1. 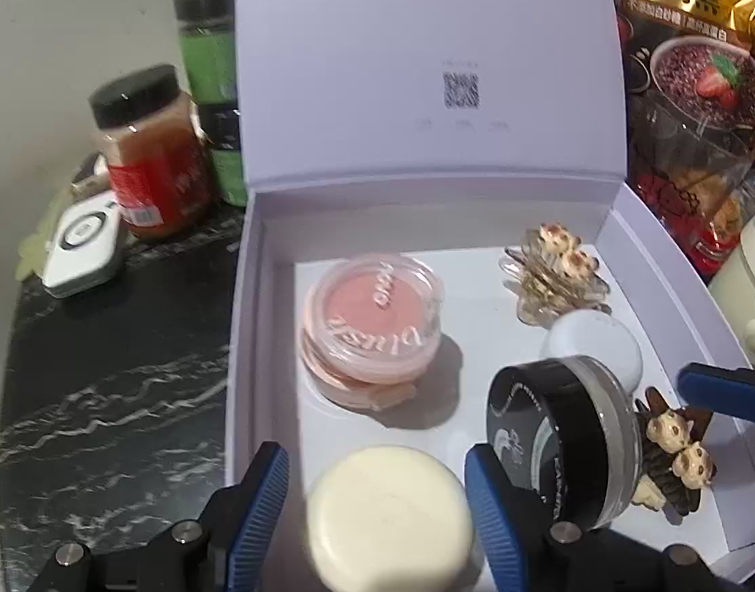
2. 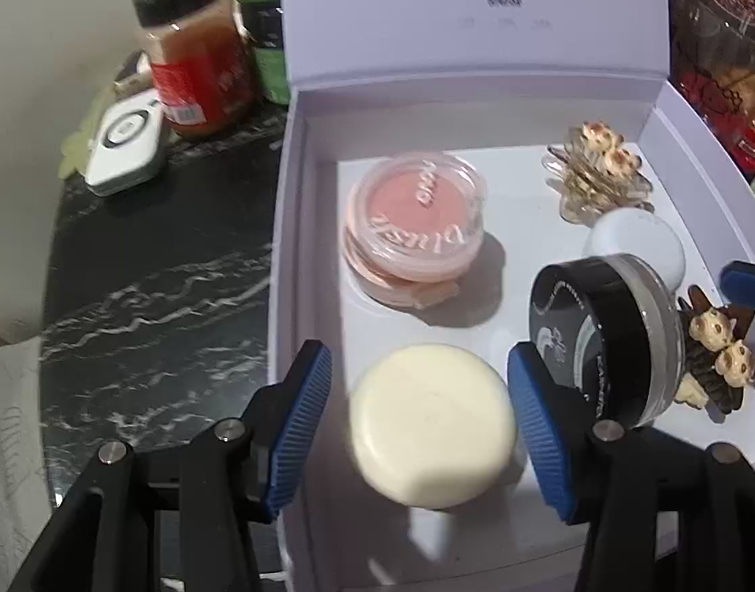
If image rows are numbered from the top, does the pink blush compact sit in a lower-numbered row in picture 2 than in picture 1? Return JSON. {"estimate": "yes"}
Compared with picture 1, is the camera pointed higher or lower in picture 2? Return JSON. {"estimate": "lower"}
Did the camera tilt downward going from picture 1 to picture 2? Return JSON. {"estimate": "yes"}
